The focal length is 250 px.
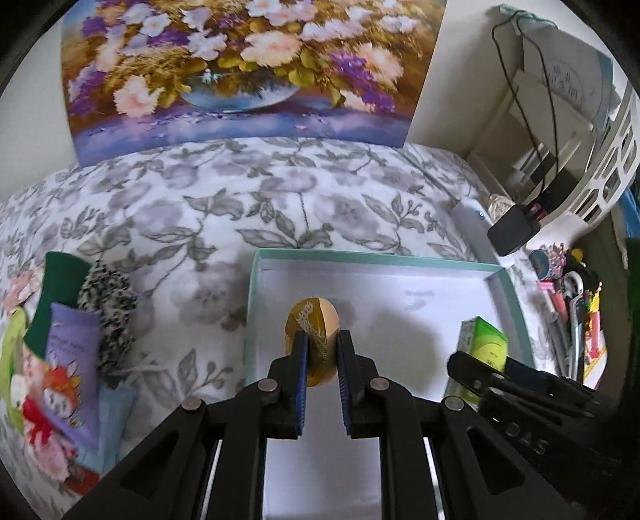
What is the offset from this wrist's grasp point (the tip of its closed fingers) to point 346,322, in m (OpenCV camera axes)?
(0.023, 0.005, 0.075)

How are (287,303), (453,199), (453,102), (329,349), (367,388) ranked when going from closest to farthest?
(367,388) < (329,349) < (287,303) < (453,199) < (453,102)

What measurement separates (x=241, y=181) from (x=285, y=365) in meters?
0.241

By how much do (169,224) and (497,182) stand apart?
61.0 cm

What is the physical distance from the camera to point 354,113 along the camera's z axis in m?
0.320

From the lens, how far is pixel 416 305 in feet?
0.740

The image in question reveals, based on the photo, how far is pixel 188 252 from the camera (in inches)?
8.33

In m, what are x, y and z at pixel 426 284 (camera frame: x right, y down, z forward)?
(0.113, 0.010, 0.240)

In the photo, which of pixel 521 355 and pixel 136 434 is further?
pixel 521 355

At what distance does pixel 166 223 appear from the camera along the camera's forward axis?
21.7 cm

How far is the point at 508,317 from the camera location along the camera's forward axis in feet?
0.769

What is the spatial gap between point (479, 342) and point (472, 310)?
0.115 metres

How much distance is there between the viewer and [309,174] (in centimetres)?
29.2

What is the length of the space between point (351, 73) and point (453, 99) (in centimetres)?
25.8

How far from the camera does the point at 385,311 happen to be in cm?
21.7

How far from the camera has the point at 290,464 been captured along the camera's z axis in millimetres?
141

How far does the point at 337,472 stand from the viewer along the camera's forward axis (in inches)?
5.60

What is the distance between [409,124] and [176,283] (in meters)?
0.416

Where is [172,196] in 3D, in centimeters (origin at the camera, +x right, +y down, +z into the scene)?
(-17.3, -9.3, 24.2)

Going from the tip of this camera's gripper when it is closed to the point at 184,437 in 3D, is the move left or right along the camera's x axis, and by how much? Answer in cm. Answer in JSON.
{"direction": "left", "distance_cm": 3.8}

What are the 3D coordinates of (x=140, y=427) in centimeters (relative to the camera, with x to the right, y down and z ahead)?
(-14.2, 12.1, 12.8)

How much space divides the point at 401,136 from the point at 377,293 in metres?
0.306

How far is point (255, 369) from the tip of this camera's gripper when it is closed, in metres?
0.073

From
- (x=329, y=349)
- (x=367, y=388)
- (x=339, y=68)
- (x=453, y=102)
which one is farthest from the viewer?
(x=453, y=102)

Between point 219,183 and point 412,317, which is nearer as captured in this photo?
point 412,317

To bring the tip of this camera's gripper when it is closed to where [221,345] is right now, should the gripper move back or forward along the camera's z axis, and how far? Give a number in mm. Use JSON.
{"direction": "forward", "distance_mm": 48}

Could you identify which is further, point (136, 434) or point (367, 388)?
point (136, 434)
